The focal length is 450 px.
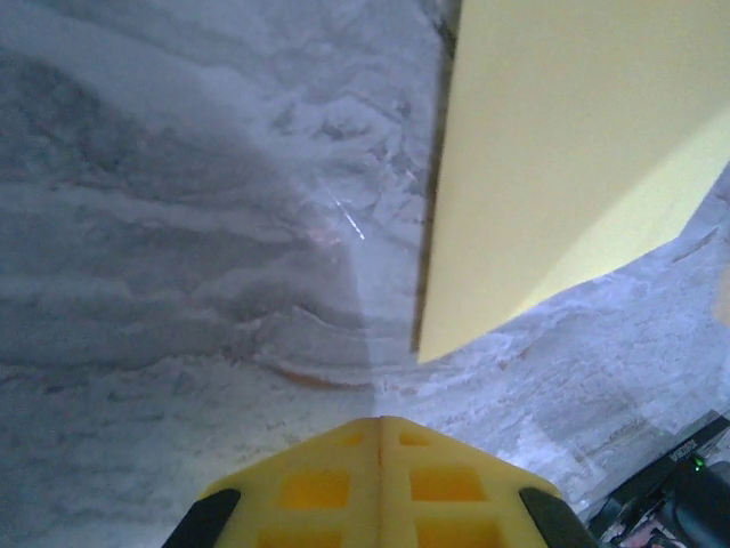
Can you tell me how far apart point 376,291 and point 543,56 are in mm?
44

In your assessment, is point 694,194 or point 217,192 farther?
point 694,194

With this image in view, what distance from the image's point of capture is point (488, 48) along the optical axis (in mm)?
61

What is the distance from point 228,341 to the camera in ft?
0.21

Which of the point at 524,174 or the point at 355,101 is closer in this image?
the point at 355,101

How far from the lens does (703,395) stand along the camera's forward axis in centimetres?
30.5

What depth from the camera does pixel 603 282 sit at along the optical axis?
4.79 inches

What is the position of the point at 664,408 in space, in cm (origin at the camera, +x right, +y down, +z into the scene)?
(17.0, 7.7, 25.6)

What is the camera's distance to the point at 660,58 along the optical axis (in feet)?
0.27

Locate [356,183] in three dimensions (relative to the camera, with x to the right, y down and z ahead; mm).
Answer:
(-2, -13, 61)

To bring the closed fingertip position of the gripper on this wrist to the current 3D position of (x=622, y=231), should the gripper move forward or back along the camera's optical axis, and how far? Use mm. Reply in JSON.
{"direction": "forward", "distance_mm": 22}

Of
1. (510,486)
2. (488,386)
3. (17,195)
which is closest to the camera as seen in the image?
(17,195)

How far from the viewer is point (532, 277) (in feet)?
0.34

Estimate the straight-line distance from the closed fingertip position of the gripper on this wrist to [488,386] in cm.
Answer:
3.8

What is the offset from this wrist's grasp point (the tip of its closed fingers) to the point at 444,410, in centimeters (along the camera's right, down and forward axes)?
(1.7, -0.2, 1.7)

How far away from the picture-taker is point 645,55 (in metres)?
0.08

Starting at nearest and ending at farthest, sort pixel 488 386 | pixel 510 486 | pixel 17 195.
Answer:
pixel 17 195 → pixel 510 486 → pixel 488 386

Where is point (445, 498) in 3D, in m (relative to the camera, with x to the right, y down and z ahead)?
(0.012, 0.035, 0.070)

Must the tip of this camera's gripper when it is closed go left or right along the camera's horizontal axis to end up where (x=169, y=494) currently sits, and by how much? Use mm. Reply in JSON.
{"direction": "left", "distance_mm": 35}

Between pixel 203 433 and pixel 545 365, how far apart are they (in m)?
0.10

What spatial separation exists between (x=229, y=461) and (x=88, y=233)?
0.05m

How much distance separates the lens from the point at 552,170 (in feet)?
0.28

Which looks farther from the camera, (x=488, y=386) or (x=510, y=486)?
(x=488, y=386)

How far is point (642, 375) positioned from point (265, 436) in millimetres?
178

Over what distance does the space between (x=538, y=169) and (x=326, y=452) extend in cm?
6.3

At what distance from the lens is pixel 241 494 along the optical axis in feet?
0.20

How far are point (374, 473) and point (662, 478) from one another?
14.84 inches
